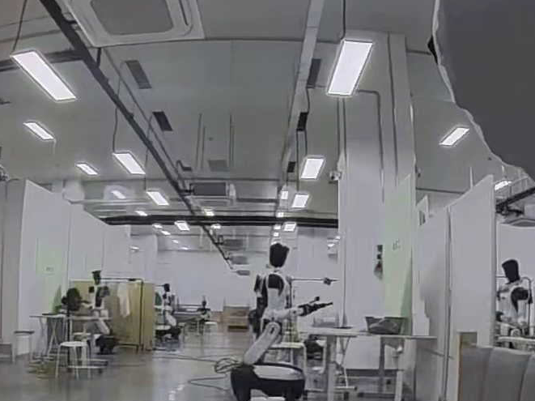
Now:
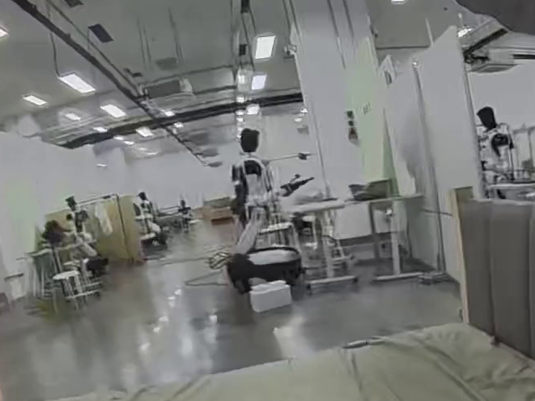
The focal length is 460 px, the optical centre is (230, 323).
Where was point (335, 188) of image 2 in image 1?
[352, 317]
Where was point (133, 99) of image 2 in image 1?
[178, 191]
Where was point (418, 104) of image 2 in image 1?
[446, 248]
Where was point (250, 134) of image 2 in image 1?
[281, 249]
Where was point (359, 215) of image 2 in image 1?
[370, 348]
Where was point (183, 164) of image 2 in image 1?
[212, 266]
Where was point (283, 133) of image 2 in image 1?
[313, 255]
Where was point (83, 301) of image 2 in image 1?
[85, 374]
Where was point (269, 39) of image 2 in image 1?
[318, 161]
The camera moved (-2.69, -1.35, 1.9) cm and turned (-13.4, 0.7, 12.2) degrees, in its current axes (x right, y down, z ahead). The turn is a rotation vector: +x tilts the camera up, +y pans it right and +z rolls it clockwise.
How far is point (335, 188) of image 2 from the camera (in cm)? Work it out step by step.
In image 1: (352, 317)
Lens distortion: too large to triangulate
Estimated depth ≈ 575.0 cm
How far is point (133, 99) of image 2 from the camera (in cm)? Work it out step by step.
In image 1: (178, 191)
Lens distortion: too large to triangulate
Estimated depth ≈ 717.2 cm
